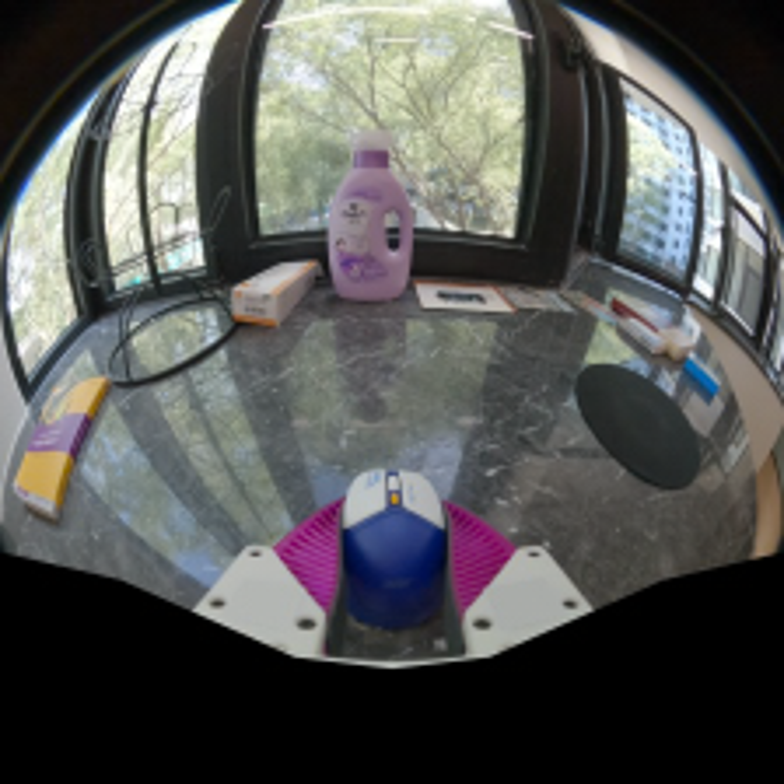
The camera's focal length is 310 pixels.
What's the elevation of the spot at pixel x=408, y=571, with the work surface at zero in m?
0.067 m
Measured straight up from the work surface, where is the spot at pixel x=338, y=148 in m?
0.263 m
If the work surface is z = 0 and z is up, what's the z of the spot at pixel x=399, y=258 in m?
0.068 m
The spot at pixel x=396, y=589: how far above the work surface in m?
0.062 m
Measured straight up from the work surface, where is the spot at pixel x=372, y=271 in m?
0.052 m
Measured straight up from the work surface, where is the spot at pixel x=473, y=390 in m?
0.000 m
